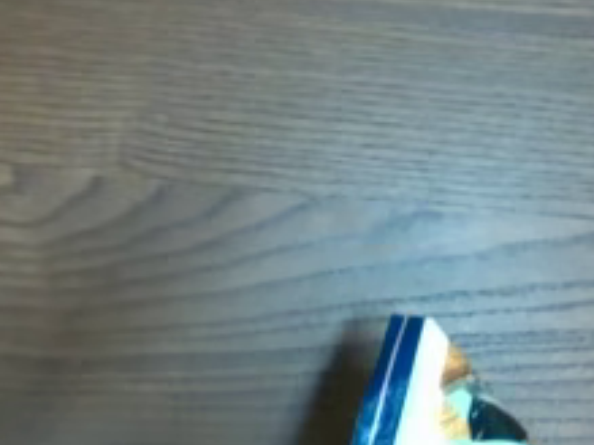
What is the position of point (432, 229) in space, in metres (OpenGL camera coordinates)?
(0.056, -0.002, -0.390)

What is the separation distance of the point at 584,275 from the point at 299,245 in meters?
0.12

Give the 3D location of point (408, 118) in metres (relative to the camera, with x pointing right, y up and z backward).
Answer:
(0.047, 0.046, -0.397)

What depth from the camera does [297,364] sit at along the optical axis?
379 mm

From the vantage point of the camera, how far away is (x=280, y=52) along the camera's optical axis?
1.304 ft

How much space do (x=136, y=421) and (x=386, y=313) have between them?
11.5 cm

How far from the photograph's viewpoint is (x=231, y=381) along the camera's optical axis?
0.38m

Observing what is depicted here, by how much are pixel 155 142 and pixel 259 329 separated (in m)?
0.09

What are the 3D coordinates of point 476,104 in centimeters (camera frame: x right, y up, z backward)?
(7.7, 5.2, -39.9)

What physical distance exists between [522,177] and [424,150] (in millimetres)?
43

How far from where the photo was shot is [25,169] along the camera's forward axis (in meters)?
0.38

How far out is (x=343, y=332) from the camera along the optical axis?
382mm

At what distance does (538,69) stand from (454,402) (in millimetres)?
169

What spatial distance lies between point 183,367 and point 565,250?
0.555 ft

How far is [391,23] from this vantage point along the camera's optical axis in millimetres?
402

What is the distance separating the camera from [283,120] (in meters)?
0.39

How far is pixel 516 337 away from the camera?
1.269 feet

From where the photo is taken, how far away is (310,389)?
37.8cm
